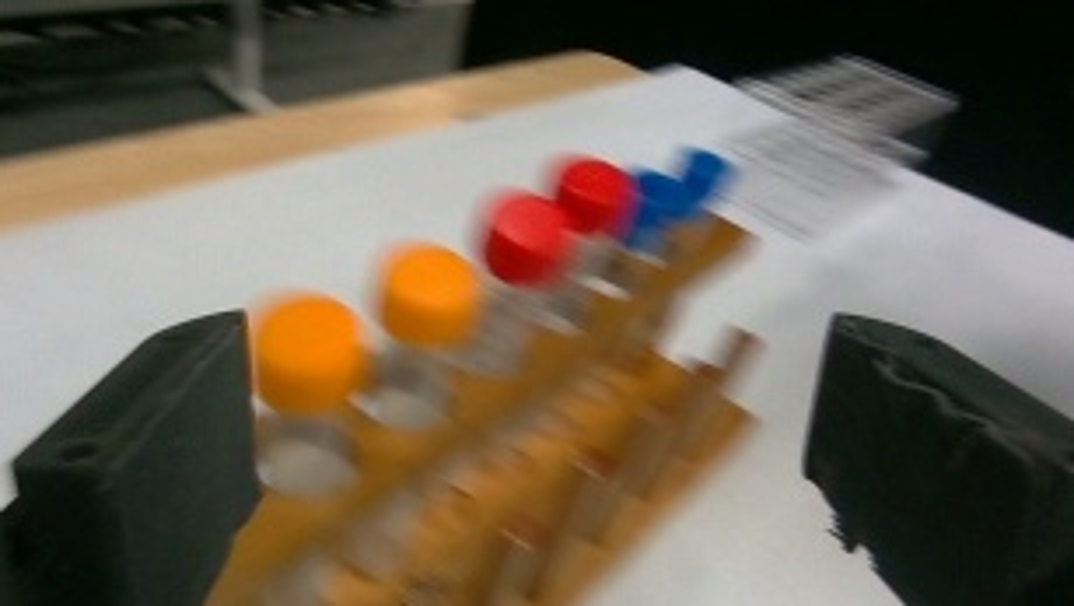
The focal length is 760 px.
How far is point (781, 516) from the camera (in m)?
0.290
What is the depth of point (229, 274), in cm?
34.7
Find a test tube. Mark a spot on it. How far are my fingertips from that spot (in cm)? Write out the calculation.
Where the fingertips would meet: pixel (531, 377), depth ≈ 11.2 cm
Test tube: pixel (428, 281), depth ≈ 16.9 cm
Forward = object depth - fingertip depth = 16.9 - 11.2 = 5.7 cm
Right of the fingertips ≈ -1.7 cm
Down from the fingertips ≈ -1.8 cm
Total distance = sqrt(forward^2 + right^2 + down^2) = sqrt(5.7^2 + (-1.7)^2 + (-1.8)^2) = 6.2 cm
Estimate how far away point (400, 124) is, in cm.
54.9
